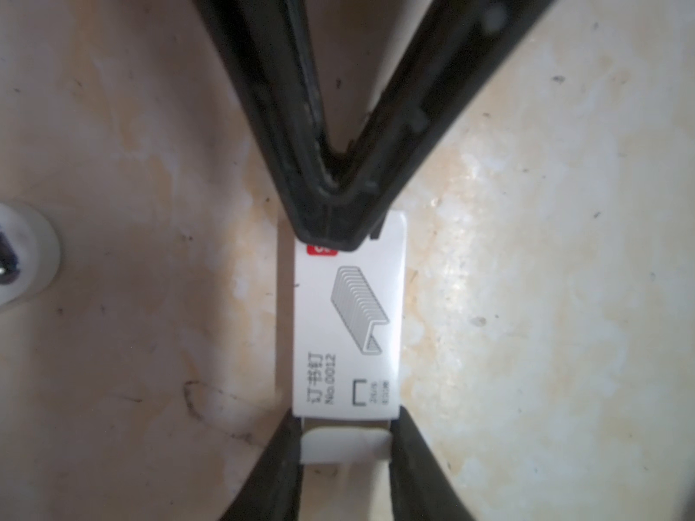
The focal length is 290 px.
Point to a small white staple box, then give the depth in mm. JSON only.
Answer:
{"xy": [346, 324], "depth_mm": 80}

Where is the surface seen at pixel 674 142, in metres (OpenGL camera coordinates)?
(0.108, 0.037, -0.097)

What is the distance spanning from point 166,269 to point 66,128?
47 millimetres

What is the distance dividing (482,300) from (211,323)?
0.291ft

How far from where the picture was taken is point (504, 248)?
9.7 centimetres

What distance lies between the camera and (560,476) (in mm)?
107

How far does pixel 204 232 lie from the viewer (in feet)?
0.30

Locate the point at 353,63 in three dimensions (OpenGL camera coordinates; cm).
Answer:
(0.2, 5.6, -8.8)

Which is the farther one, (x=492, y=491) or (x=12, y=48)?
(x=492, y=491)

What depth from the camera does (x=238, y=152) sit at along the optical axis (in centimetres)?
8.9

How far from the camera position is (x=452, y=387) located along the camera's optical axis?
101 millimetres

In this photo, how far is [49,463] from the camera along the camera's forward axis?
0.10 metres

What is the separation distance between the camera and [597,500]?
109mm

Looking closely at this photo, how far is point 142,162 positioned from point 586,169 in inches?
5.51

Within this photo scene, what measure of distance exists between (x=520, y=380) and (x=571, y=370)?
19 millimetres

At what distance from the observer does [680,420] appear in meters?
0.11
